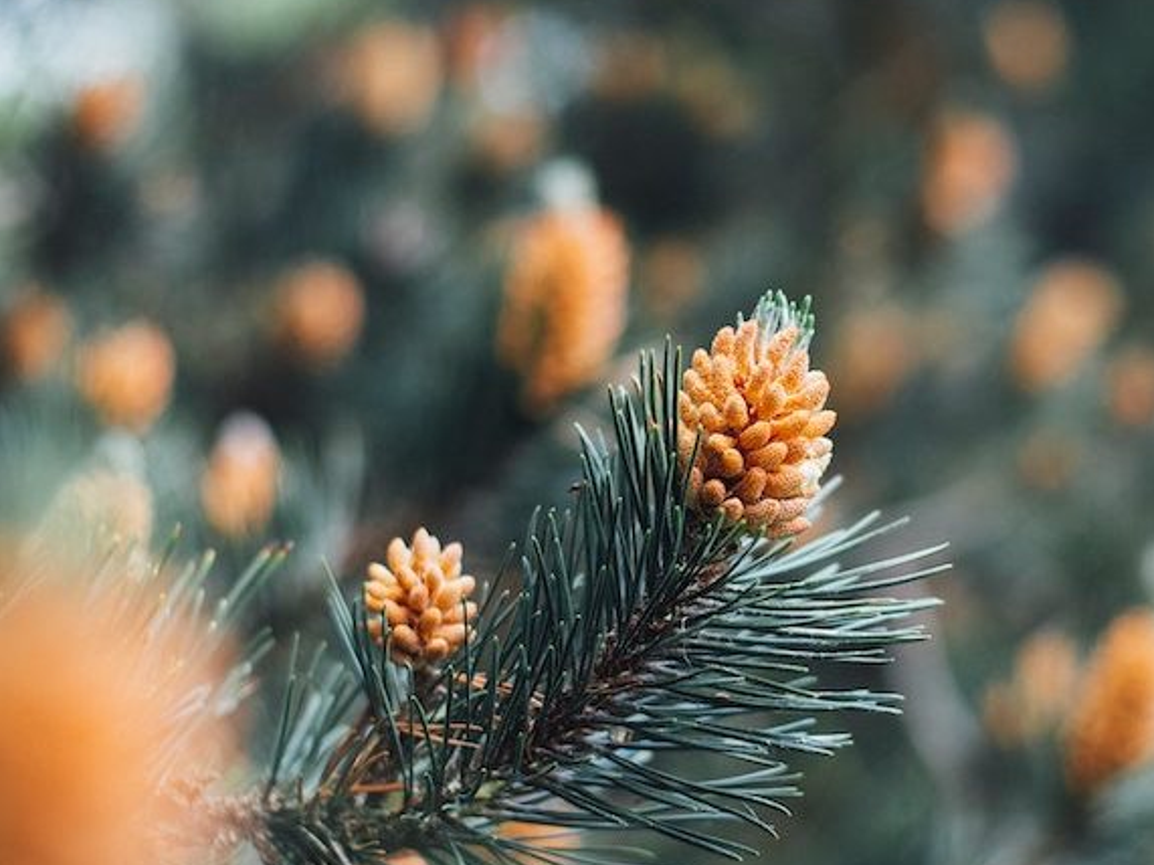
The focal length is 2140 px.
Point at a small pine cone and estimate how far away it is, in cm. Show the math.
Position in the image: (756, 421)
Endpoints: (754, 528), (766, 296)
Size in pixels = sqrt((766 - 754)**2 + (528 - 296)**2) = 232 px
Actual size ~ 3.5 cm
Depth = focal length * actual size / size in pixels = 2140 * 3.5 / 232 = 32.3 cm
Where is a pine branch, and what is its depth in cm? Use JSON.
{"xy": [577, 708], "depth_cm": 32.7}
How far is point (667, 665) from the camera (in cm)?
33.0
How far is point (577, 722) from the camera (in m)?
0.328
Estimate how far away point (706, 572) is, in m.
0.323
